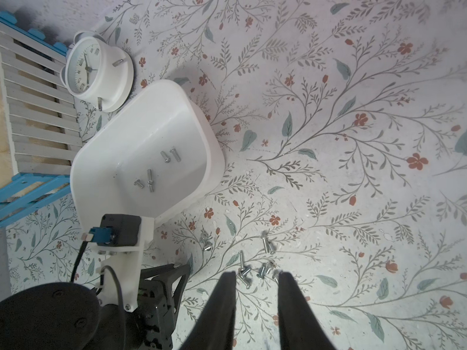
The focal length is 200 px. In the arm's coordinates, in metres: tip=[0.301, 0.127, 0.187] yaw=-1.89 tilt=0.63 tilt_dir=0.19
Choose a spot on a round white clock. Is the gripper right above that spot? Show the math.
Round white clock: at (97, 72)
Going straight down, the gripper lands at: (301, 224)
Gap right in the image ≈ -0.332 m
Gap up in the image ≈ 0.226 m
Image right, in the arm's axes = (cos(yaw), sin(yaw)) = (cos(-1.89), sin(-1.89)) = (-0.314, -0.949)
Image up, in the arm's axes = (-sin(yaw), cos(yaw)) = (0.949, -0.314)
Move = gap right × image right + gap up × image up = -0.332 × (-0.314, -0.949) + 0.226 × (0.949, -0.314) = (0.319, 0.244) m
Target = tip + move = (0.301, 0.127) + (0.319, 0.244) = (0.620, 0.371) m
Length of the move = √(0.319² + 0.244²) = 0.402 m
Lined up (within 0.02 m)? 0.402 ≥ 0.02, so no
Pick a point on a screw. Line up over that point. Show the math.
Screw: at (149, 171)
Going straight down, the gripper lands at: (301, 224)
Gap right in the image ≈ -0.259 m
Gap up in the image ≈ 0.071 m
Image right, in the arm's axes = (cos(yaw), sin(yaw)) = (cos(-1.89), sin(-1.89)) = (-0.314, -0.949)
Image up, in the arm's axes = (-sin(yaw), cos(yaw)) = (0.949, -0.314)
Move = gap right × image right + gap up × image up = -0.259 × (-0.314, -0.949) + 0.071 × (0.949, -0.314) = (0.149, 0.223) m
Target = tip + move = (0.301, 0.127) + (0.149, 0.223) = (0.450, 0.350) m
Length of the move = √(0.149² + 0.223²) = 0.268 m
Lined up already (within 0.02 m)? 0.268 ≥ 0.02, so no
